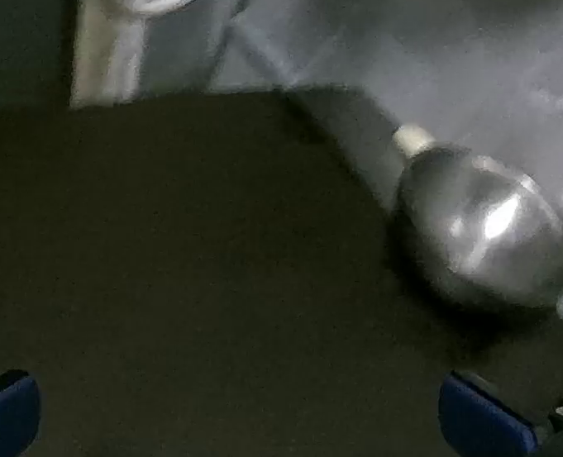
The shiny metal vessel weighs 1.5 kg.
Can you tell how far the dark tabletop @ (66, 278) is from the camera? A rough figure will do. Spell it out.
Thirty centimetres.
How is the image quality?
Dim, blurry and grainy
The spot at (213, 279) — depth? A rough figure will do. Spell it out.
Thirty-three centimetres.
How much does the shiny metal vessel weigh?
The shiny metal vessel weighs 1.5 kg.
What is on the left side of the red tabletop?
The tabletop isn't red; it's a very dark brown or black, and its left side is mostly bare.
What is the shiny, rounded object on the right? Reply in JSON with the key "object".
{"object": "metal bowl or pan"}
